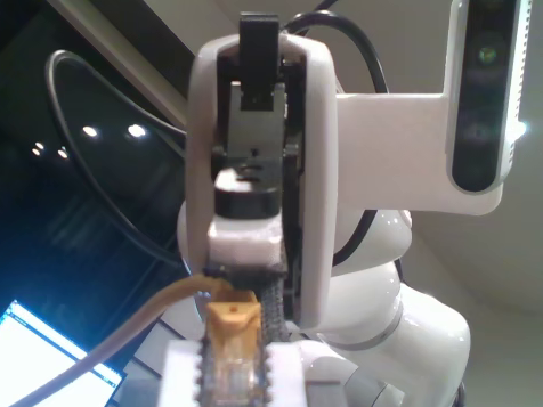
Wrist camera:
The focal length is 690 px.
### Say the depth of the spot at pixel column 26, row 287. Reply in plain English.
The depth at the spot at pixel column 26, row 287 is 3.27 m.

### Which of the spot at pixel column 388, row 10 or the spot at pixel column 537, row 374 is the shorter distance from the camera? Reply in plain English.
Of the spot at pixel column 537, row 374 and the spot at pixel column 388, row 10, the one nearer the lens is the spot at pixel column 388, row 10.

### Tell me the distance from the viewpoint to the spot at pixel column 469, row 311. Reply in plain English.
Along the camera's viewing axis, the spot at pixel column 469, row 311 is 4.30 m out.

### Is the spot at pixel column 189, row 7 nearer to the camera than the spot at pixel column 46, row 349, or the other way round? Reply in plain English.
Out of the spot at pixel column 46, row 349 and the spot at pixel column 189, row 7, closest to the camera is the spot at pixel column 46, row 349.

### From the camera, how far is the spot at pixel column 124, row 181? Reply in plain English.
The image puts the spot at pixel column 124, row 181 at a depth of 3.62 m.

